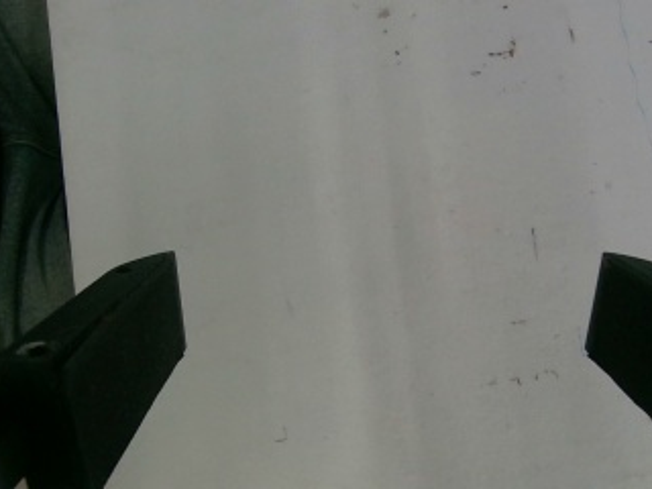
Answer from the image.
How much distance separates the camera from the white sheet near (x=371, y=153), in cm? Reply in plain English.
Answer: The white sheet near (x=371, y=153) is at a depth of 22.4 centimeters.
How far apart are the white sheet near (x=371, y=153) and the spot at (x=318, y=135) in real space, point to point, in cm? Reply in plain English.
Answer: Between the white sheet near (x=371, y=153) and the spot at (x=318, y=135), the distance is 2.9 centimeters.
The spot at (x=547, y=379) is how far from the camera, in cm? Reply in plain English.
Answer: The spot at (x=547, y=379) has a depth from the camera of 20.6 centimeters.
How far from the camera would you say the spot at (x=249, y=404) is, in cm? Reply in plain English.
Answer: The range from the camera to the spot at (x=249, y=404) is 22.2 centimeters.
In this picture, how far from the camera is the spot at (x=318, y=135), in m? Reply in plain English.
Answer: The depth of the spot at (x=318, y=135) is 0.228 meters.
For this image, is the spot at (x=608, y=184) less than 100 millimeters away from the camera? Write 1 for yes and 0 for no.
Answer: 0
